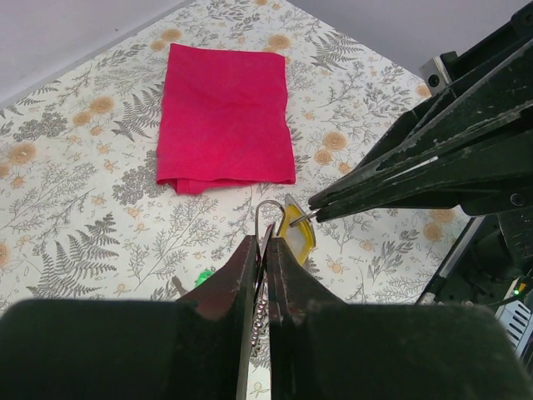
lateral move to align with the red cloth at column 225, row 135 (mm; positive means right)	-64
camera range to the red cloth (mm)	516
